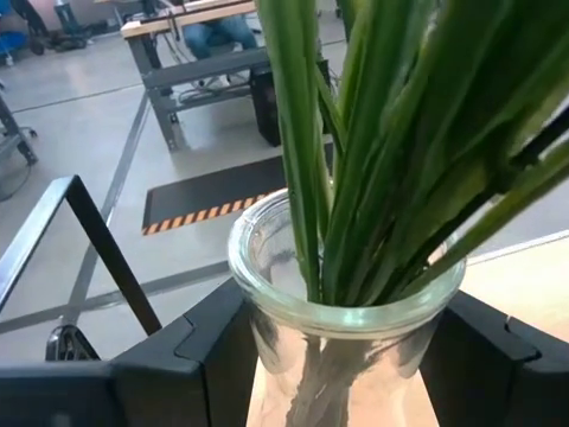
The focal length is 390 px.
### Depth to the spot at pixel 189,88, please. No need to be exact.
around 2.7 m

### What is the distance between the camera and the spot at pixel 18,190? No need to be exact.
around 2.5 m

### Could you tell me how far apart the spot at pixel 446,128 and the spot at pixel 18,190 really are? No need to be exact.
around 3.0 m

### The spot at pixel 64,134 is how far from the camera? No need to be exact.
around 3.3 m

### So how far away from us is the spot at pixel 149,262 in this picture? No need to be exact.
around 1.7 m

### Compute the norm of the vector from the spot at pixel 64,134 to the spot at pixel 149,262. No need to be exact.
around 2.2 m

